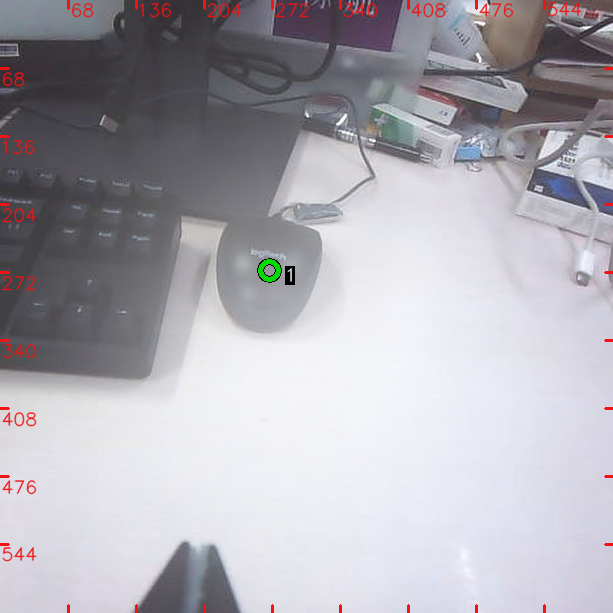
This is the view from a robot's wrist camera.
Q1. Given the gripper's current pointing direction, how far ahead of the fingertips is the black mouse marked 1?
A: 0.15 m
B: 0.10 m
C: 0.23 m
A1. C

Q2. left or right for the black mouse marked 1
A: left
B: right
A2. B

